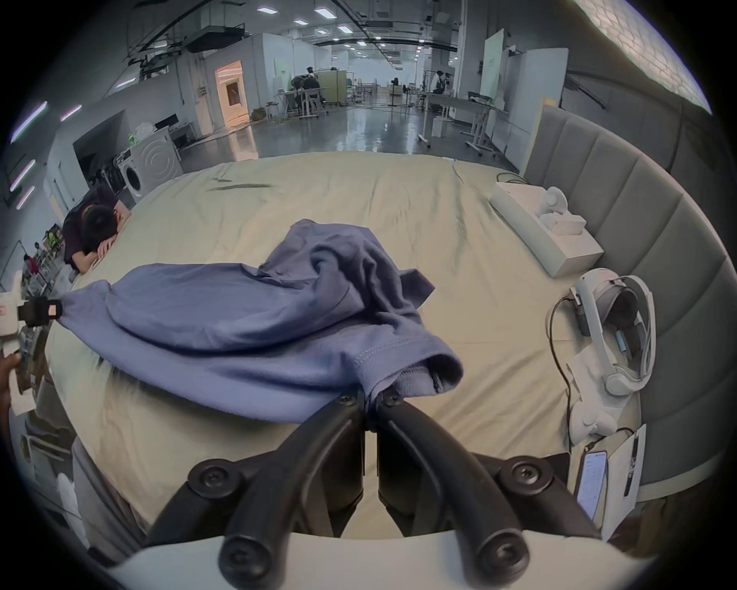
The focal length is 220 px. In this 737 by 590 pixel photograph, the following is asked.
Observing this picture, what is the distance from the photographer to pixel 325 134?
2.859 m

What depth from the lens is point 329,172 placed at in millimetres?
595

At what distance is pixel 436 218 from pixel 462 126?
5161 millimetres

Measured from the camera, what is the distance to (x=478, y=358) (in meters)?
0.265

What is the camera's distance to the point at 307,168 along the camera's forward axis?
63.0 centimetres

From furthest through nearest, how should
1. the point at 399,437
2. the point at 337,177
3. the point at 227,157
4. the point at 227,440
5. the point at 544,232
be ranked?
the point at 227,157
the point at 337,177
the point at 544,232
the point at 227,440
the point at 399,437

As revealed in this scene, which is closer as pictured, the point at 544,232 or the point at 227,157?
the point at 544,232

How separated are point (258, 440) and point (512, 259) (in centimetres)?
52.2

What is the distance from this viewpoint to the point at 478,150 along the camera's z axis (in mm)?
2398

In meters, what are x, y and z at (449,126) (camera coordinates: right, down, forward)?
(1.665, -3.461, 3.434)

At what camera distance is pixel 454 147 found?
250.9cm

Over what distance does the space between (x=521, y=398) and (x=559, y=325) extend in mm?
171

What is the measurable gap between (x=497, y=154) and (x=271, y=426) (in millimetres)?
3894

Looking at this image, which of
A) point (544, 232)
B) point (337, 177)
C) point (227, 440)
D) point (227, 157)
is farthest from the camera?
point (227, 157)

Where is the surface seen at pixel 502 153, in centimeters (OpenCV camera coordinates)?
(207.2, -219.3, 249.1)

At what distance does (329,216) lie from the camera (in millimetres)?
447

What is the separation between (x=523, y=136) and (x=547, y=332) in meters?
3.069

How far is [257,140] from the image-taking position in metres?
3.052

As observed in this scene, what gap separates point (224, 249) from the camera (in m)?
0.387

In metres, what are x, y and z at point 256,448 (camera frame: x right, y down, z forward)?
(-0.131, 0.179, 0.194)

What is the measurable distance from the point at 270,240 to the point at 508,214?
552mm

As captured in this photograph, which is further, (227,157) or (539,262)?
(227,157)
